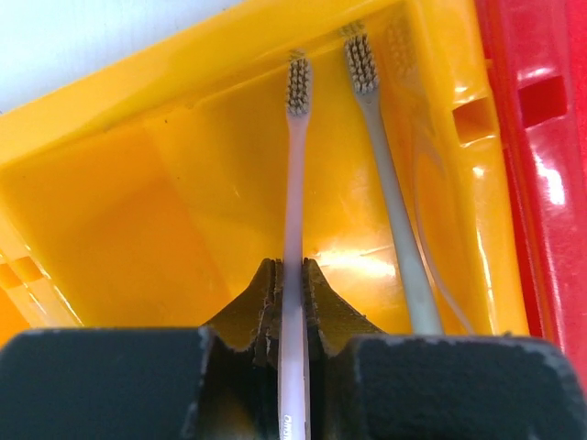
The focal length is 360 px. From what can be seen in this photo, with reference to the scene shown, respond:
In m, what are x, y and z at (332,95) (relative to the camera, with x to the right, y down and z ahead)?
(0.015, -0.048, 0.136)

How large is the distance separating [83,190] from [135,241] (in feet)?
0.08

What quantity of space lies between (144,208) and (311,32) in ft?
0.32

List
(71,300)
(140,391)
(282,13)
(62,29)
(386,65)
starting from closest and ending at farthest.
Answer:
(140,391)
(282,13)
(71,300)
(386,65)
(62,29)

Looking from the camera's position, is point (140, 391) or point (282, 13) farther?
point (282, 13)

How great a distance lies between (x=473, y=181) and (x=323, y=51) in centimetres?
8.3

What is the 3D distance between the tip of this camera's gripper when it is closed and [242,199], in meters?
0.04

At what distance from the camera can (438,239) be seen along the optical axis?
0.370ft

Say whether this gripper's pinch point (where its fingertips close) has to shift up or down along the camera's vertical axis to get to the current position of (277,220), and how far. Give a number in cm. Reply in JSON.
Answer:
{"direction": "up", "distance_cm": 1.9}

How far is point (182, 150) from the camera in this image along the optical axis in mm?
152

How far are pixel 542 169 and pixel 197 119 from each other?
0.397 feet

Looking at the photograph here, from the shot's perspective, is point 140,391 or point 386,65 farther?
point 386,65

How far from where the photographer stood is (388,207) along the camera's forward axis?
5.55 inches

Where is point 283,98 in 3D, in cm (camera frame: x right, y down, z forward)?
(-0.4, -4.9, 13.9)

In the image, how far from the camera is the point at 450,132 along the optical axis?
0.07 meters

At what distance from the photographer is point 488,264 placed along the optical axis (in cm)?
7.9

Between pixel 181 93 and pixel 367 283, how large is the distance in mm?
121

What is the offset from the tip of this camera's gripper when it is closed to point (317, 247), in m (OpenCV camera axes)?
(0.011, -0.008, 0.013)

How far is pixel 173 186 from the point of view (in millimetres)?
157

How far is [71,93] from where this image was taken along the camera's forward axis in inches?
2.86

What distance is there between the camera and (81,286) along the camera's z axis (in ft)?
0.33

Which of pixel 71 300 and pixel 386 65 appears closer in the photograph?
pixel 71 300

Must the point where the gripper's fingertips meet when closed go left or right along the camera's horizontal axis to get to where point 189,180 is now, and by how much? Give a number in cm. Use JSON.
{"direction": "left", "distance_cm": 4.6}

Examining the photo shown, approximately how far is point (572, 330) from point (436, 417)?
0.230 feet

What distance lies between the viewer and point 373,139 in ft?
0.44

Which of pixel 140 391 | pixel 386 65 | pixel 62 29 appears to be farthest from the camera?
pixel 62 29

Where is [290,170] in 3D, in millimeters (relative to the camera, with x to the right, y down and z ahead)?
(-1, -20, 136)
